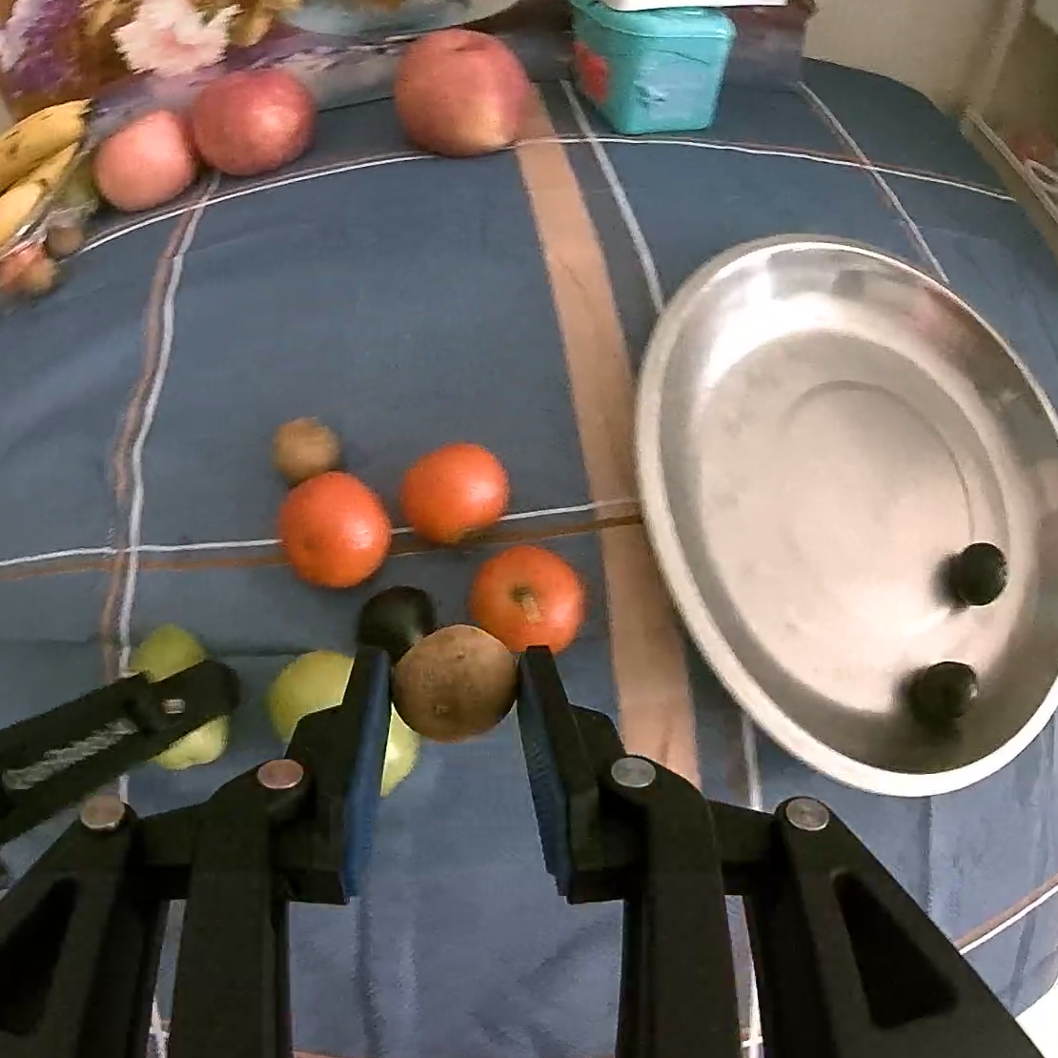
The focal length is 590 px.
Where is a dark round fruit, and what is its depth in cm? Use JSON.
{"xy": [396, 617], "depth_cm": 18.9}
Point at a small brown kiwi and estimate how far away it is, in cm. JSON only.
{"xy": [305, 447], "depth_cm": 21.4}
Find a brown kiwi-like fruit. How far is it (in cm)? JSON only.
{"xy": [454, 682], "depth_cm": 11.2}
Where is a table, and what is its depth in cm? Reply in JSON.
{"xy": [3, 431], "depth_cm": 26.9}
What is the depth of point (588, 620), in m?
0.197
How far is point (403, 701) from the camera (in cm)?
11.5
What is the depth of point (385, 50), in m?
0.297
